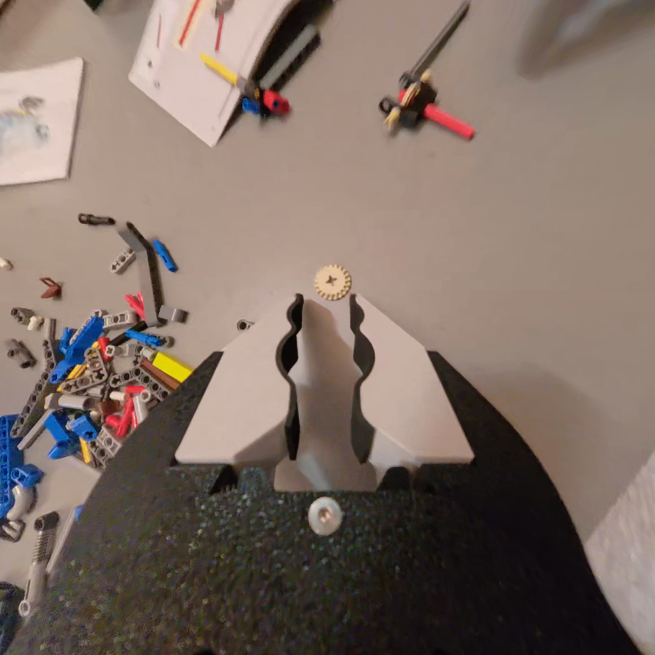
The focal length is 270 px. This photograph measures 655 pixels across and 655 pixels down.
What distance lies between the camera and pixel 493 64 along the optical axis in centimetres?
15.6

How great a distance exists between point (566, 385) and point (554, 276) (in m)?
0.052

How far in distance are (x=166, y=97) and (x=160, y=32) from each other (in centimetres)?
4.4

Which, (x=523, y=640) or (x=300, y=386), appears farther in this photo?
(x=300, y=386)

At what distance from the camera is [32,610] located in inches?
6.31

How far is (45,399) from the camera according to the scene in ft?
0.590

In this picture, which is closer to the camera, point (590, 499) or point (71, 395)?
point (590, 499)

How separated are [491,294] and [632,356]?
0.211 feet

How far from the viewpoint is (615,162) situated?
13.7 cm

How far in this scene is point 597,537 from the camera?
12.0 cm

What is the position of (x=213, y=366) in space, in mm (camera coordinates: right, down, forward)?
(-37, 13, 89)

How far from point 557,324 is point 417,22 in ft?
0.650

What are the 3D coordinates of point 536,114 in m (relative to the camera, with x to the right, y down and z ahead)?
(0.112, -0.115, 0.148)

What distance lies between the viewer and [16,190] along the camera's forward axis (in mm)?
218

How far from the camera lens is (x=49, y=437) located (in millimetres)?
181

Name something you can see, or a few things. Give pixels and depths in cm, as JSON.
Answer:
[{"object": "tan gear", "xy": [332, 282], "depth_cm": 15.7}, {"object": "grey table", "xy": [461, 248], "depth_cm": 14.6}]

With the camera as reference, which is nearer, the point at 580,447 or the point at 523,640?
the point at 523,640

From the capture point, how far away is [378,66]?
171mm
